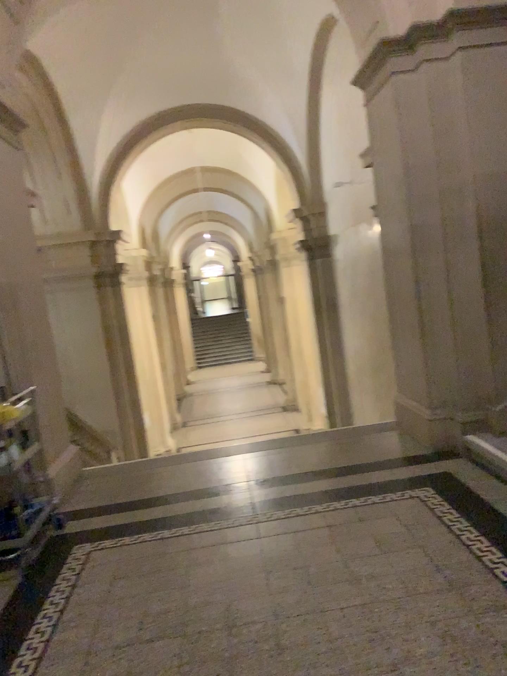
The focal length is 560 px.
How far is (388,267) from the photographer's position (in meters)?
4.49

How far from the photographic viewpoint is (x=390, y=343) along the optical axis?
477 centimetres

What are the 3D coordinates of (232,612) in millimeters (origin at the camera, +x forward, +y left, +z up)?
(2521, 99, -1242)

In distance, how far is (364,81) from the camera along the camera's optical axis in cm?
441

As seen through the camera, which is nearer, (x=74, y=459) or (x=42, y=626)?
(x=42, y=626)

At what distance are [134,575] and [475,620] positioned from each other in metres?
1.69

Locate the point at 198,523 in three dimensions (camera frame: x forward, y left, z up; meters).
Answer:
(3.55, 0.36, -1.18)

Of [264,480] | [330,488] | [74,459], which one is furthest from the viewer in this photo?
[74,459]

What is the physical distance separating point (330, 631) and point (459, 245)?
2.72 meters

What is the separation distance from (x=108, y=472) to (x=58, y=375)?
3.07 feet

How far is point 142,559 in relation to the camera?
3146mm

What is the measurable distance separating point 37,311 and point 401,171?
9.68ft

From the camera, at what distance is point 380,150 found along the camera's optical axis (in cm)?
436

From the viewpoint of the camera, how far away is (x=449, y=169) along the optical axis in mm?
3932

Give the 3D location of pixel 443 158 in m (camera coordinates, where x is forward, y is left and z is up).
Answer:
(3.95, -1.33, 1.25)

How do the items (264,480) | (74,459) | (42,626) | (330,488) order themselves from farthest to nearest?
(74,459), (264,480), (330,488), (42,626)

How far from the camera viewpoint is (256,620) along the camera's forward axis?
244 cm

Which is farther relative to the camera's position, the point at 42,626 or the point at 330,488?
the point at 330,488

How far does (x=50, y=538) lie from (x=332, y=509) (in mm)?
1820

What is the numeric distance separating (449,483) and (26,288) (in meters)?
3.25

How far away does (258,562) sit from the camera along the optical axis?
2.93 meters

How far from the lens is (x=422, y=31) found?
3.87 metres
